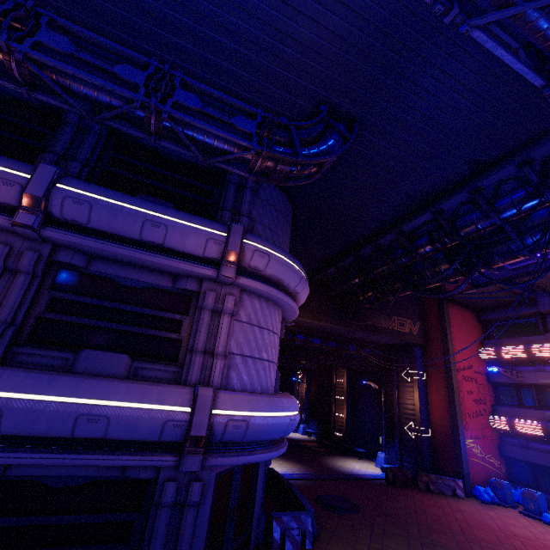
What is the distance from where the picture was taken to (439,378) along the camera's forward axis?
66.4 feet

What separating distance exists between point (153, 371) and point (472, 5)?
9679 millimetres

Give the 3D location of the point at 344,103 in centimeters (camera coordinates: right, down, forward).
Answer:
(200, -495, 793)

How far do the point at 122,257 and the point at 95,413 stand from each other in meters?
3.80

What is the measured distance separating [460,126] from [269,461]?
503 inches

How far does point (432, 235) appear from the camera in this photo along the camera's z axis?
12133 mm

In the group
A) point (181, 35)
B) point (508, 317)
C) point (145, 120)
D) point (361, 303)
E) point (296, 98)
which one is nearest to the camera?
point (145, 120)

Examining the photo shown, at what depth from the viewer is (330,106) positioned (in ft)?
26.4

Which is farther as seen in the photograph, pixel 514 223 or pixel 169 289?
pixel 514 223

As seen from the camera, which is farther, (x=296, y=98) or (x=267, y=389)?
(x=267, y=389)

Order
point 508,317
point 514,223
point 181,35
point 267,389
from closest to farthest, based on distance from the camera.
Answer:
point 181,35 → point 267,389 → point 514,223 → point 508,317

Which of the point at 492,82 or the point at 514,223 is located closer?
the point at 492,82

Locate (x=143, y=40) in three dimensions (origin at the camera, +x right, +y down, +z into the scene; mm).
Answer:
(-3362, -5968, 7008)

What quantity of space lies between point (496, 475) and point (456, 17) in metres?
25.3

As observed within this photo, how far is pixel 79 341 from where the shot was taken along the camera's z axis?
23.1ft

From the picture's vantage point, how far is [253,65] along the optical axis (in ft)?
23.8

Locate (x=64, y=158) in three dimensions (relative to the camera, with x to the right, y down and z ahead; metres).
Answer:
(-6.06, -3.36, 7.93)

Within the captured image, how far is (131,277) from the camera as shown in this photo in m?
7.84

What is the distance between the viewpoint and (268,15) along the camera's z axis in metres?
6.23

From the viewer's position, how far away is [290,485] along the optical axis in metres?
12.6

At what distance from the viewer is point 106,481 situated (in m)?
6.41

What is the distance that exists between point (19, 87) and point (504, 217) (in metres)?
14.3

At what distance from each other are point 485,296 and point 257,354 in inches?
763
